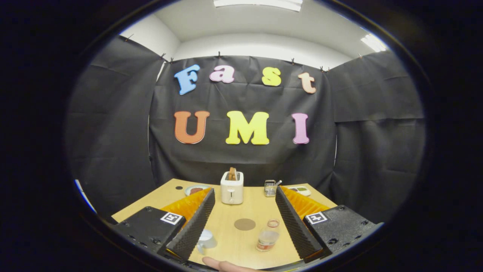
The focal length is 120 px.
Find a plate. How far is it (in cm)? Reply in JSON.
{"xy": [188, 191], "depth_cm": 66.2}
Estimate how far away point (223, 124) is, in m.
0.981
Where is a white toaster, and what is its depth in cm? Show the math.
Pixel: (232, 187)
Edge pixels: (220, 187), (243, 187)
Span in the image = 243 - 220 = 23 px
Actual span ~ 11.5 cm
Distance = focal length * actual span / span in the image = 120 * 11.5 / 23 = 60.0 cm
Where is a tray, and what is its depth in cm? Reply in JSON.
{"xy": [300, 190], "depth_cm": 74.9}
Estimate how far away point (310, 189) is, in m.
0.749
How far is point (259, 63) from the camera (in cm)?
103.4
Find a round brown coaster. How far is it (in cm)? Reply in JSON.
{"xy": [245, 224], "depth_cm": 40.8}
